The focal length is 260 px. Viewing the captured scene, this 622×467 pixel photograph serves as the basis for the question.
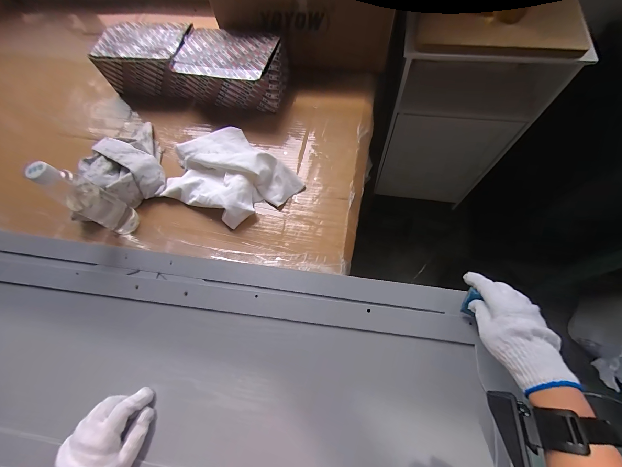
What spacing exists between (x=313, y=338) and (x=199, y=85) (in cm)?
63.7

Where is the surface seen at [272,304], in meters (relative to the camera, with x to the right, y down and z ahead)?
(-0.068, 0.125, 0.464)

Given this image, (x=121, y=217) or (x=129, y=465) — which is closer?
(x=129, y=465)

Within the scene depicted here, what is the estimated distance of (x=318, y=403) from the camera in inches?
16.59

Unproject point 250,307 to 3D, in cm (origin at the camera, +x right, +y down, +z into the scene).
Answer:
(-10.6, 12.9, 45.8)

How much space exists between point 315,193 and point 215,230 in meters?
0.225

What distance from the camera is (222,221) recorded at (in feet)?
1.800

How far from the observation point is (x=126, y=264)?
516 mm

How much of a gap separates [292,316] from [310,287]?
0.085 meters

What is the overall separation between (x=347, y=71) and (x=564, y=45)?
0.474 meters

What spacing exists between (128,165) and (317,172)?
39.9 cm

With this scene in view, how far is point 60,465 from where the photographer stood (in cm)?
34.4

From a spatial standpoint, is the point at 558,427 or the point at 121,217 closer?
the point at 558,427

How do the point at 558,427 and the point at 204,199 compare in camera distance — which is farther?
the point at 204,199

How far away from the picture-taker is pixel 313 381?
0.434 metres

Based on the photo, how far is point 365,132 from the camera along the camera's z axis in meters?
0.633

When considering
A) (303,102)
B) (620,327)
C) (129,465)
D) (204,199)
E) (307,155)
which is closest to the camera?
(129,465)

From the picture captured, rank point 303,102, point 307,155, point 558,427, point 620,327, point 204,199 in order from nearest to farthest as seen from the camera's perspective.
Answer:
point 558,427 → point 204,199 → point 307,155 → point 303,102 → point 620,327

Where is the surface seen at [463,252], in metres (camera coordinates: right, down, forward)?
(0.728, 0.093, 1.250)

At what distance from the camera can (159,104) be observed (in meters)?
0.744

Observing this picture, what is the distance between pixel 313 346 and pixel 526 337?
0.974 ft

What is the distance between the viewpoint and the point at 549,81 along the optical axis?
2.140 ft

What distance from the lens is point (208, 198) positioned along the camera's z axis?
0.536 meters
